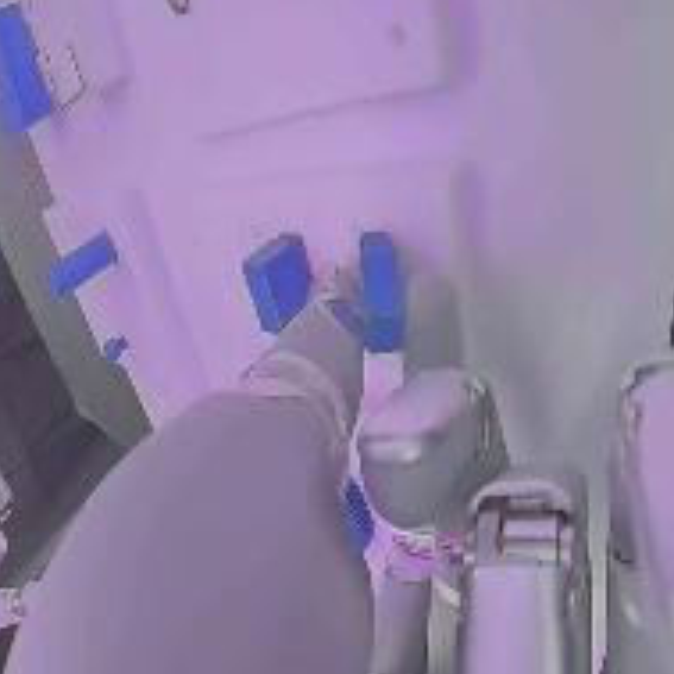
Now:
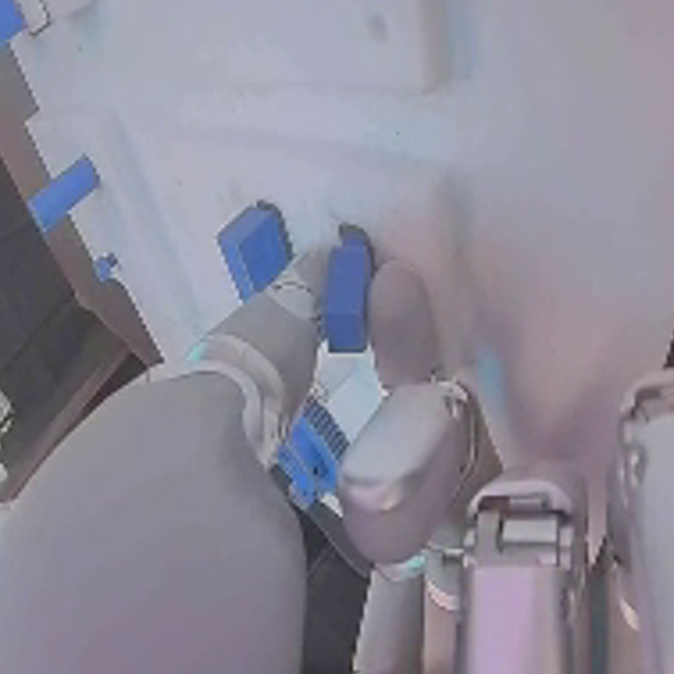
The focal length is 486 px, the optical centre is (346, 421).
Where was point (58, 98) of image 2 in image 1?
[77, 184]
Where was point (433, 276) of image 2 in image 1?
[454, 275]
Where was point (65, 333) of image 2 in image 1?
[62, 452]
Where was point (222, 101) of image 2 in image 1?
[247, 147]
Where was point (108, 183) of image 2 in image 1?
[124, 254]
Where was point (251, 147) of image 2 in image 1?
[274, 186]
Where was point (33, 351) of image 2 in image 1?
[31, 470]
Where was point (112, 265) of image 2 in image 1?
[121, 348]
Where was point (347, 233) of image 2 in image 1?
[369, 242]
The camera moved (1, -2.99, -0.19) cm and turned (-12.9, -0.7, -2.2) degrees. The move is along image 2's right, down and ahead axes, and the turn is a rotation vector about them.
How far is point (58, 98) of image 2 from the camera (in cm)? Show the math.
Same point in image 1: (77, 184)
Lens distortion: too large to triangulate
Depth by eye ≈ 23.2 cm
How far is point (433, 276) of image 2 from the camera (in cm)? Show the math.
Same point in image 1: (454, 275)
Lens distortion: too large to triangulate
Depth by eye ≈ 11.6 cm
